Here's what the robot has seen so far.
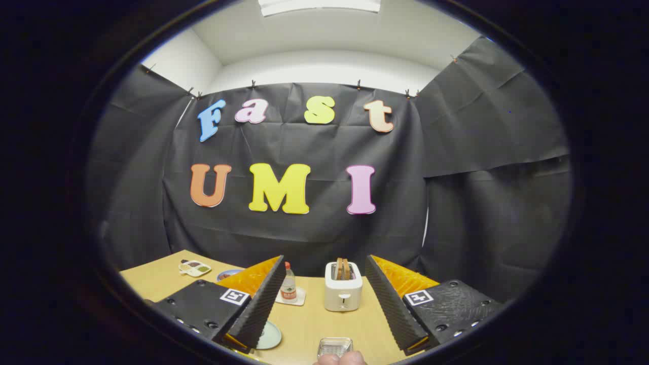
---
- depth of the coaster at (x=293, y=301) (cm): 44.7
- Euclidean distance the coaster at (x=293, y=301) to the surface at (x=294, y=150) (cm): 86.9
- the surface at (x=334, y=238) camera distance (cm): 84.1
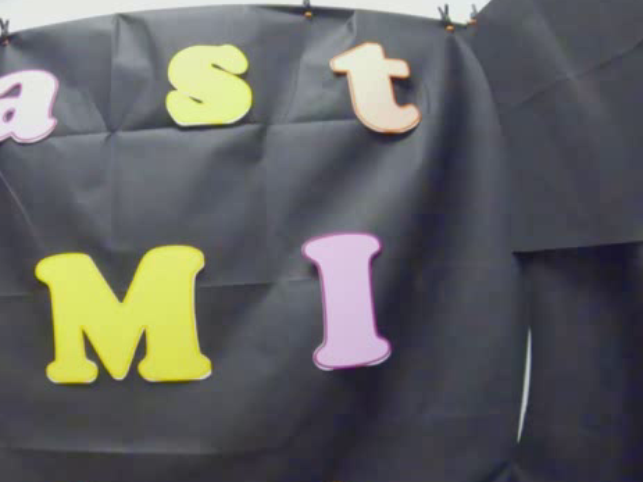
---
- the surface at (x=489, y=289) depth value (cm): 93.0
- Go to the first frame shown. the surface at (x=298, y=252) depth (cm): 81.6
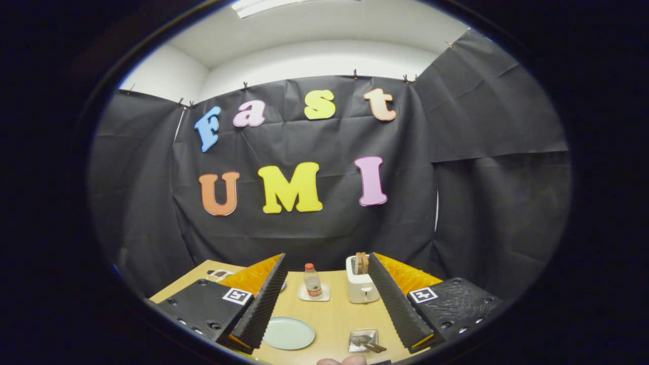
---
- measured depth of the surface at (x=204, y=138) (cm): 88.3
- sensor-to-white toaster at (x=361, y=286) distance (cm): 43.2
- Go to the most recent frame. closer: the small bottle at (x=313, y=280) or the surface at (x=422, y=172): small bottle at (x=313, y=280)
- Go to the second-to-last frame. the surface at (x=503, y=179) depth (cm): 100.1
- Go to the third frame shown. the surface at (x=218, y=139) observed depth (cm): 89.3
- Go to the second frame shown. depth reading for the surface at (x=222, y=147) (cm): 94.6
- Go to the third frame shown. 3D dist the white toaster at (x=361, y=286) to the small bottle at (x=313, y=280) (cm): 17.3
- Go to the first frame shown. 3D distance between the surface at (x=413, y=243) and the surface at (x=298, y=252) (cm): 65.7
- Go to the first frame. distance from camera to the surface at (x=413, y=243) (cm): 79.9
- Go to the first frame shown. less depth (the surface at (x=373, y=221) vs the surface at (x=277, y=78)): surface at (x=373, y=221)
